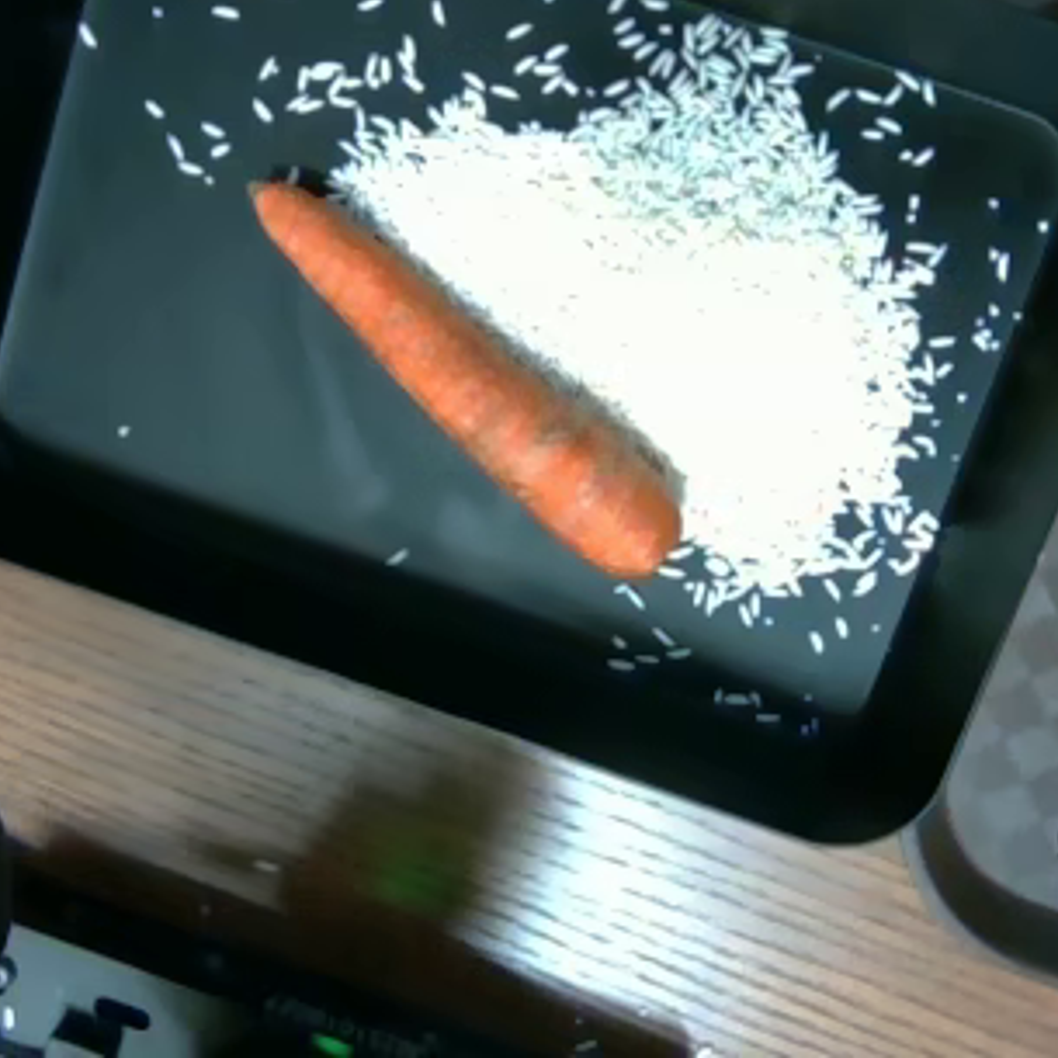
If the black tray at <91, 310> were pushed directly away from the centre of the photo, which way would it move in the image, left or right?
left
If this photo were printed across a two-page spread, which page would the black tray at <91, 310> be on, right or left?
left
